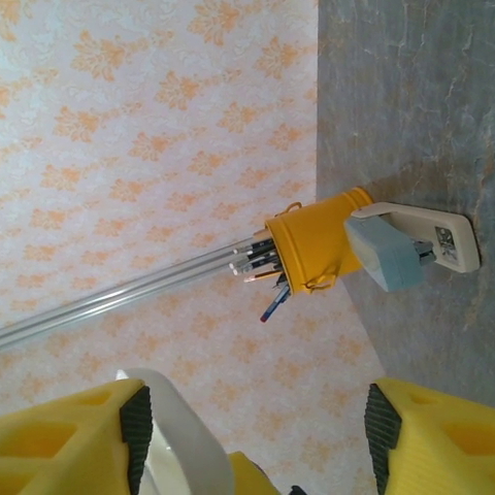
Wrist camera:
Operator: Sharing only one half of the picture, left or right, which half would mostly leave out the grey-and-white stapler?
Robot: left
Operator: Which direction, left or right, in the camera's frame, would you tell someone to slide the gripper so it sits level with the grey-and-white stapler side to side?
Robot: right
